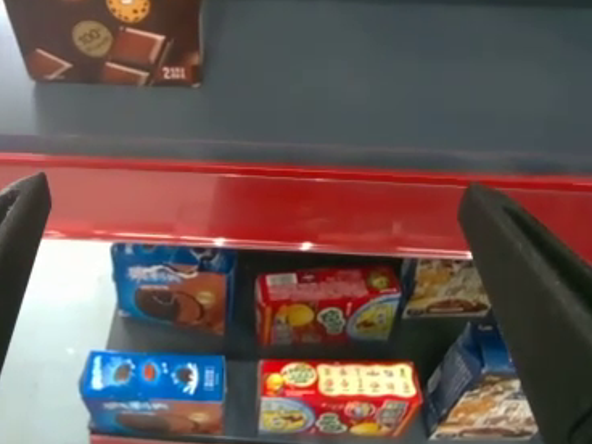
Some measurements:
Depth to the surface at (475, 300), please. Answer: 0.627 m.
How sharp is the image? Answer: Rather soft and slightly blurry
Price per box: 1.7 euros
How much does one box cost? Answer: 1.7 euros
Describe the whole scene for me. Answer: A gripper is facing a dark shelving unit with a glossy red strip running across it. Colorful packaged boxes sit below the strip, and part of a brown box shows at the upper left. The gripper's dark fingers come in from the left and right sides.
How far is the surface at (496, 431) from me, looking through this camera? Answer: 0.540 m.
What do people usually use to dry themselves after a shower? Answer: A towel
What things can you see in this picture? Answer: There are blue, red and brown snack boxes, dark shelving with a red edge, and two dark gripper fingers.
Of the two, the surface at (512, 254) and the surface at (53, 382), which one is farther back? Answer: The surface at (53, 382).
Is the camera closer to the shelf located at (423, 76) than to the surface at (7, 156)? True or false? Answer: False.
